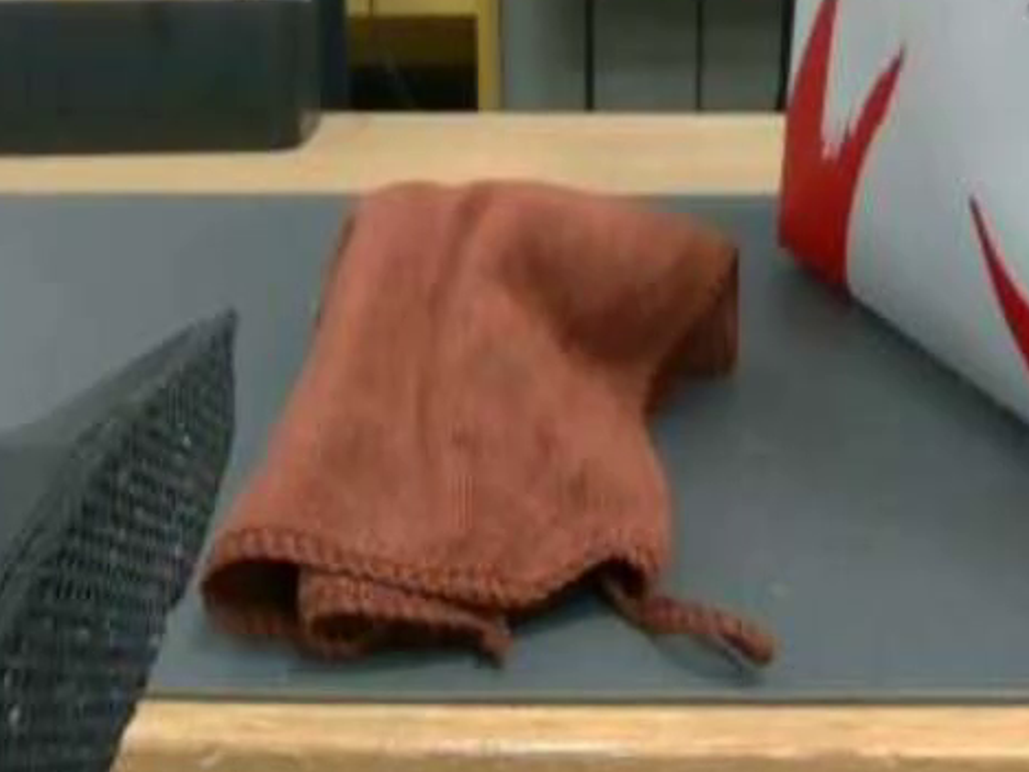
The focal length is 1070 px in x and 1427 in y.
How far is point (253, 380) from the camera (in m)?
0.362
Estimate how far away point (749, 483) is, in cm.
30.2
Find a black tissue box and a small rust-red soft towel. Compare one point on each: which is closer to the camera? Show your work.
Black tissue box: at (123, 69), depth ≈ 69.2 cm
Small rust-red soft towel: at (496, 411), depth ≈ 26.1 cm
Comparison: 26.1 < 69.2
Answer: small rust-red soft towel
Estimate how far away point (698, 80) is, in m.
2.915
